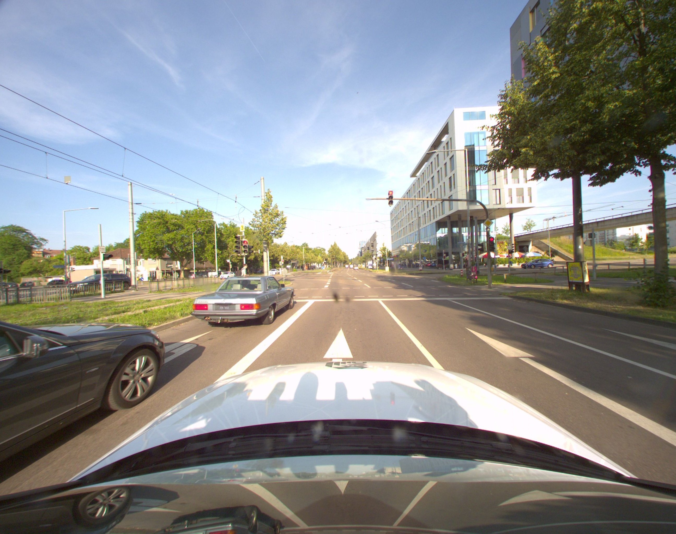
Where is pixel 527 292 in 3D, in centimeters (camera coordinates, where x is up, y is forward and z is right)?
(-126, 1182, 864)

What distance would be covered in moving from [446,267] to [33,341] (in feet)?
181

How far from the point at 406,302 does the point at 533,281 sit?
12.2m

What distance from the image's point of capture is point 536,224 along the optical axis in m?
66.9

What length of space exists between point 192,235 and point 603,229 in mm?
75977

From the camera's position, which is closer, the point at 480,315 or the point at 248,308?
the point at 248,308

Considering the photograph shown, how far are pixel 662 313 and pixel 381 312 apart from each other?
7289 millimetres

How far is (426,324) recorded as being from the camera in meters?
6.45

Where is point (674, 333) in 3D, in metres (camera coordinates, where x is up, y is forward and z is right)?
(-1.40, 5.30, 6.95)

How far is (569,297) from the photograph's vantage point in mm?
9531

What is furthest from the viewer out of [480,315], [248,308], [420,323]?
[480,315]

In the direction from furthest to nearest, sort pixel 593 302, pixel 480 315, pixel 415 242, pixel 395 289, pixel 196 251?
1. pixel 196 251
2. pixel 415 242
3. pixel 395 289
4. pixel 593 302
5. pixel 480 315

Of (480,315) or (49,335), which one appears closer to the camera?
(49,335)

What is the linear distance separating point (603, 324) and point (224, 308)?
9.27 m

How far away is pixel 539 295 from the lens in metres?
10.7

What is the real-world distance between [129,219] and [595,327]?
28572 mm

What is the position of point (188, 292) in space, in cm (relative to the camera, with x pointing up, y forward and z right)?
(-186, 1786, -1091)

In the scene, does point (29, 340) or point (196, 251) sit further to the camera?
point (196, 251)

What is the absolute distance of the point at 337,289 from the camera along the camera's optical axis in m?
16.2

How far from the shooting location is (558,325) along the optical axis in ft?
20.2

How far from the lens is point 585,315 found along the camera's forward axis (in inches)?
288

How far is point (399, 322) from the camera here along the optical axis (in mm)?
6802

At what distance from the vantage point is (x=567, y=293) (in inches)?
405
